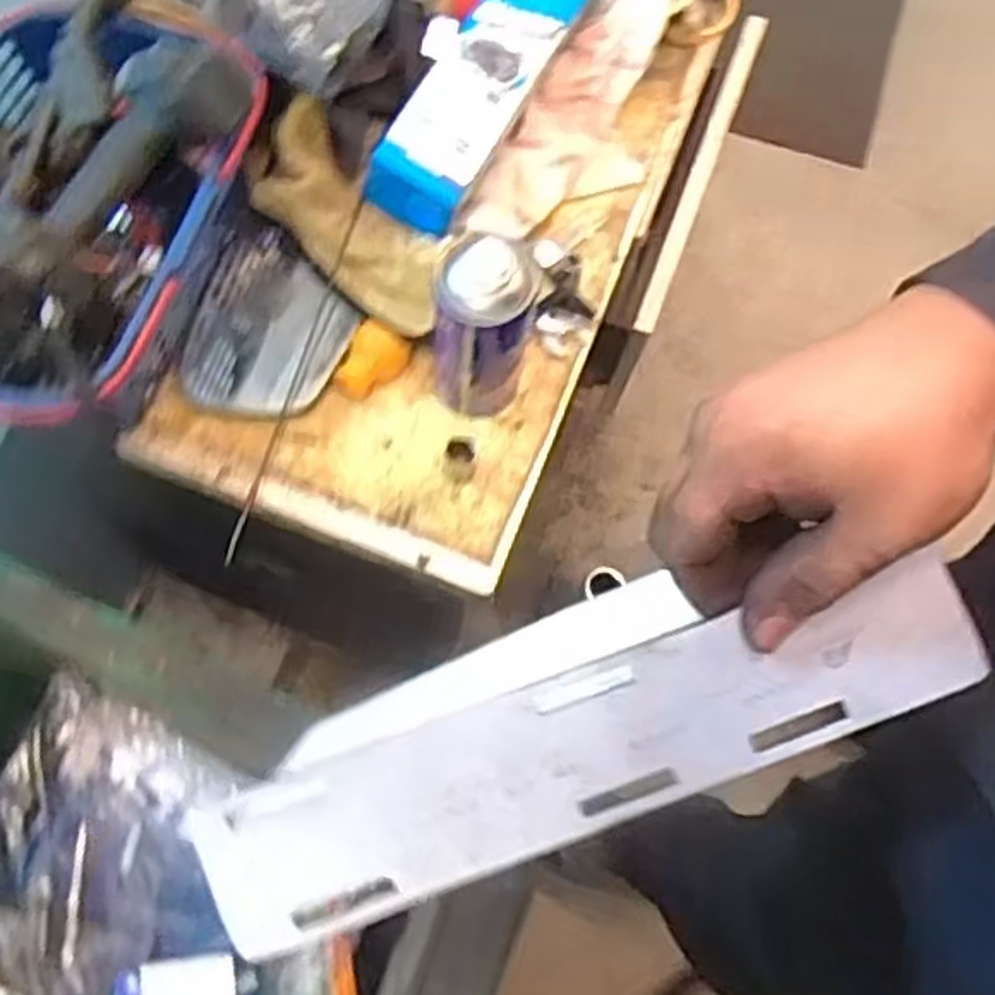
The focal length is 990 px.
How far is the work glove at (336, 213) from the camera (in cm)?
77.5
